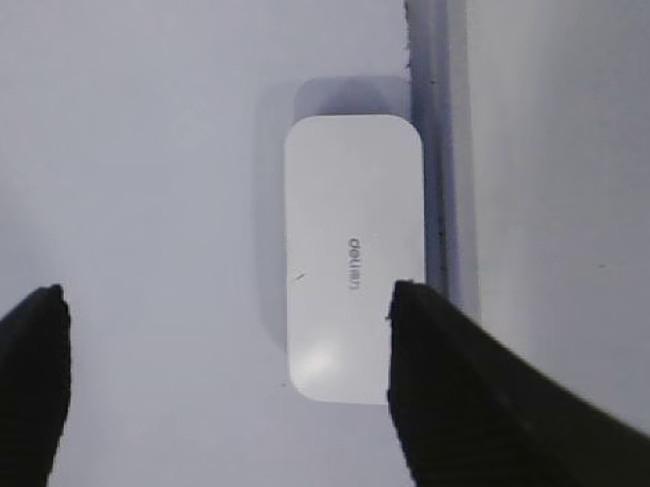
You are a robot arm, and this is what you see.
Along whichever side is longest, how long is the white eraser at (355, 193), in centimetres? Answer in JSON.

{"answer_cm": 13.1}

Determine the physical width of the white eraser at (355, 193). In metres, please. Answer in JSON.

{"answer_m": 0.060}

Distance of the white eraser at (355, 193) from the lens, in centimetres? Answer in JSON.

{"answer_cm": 29.0}

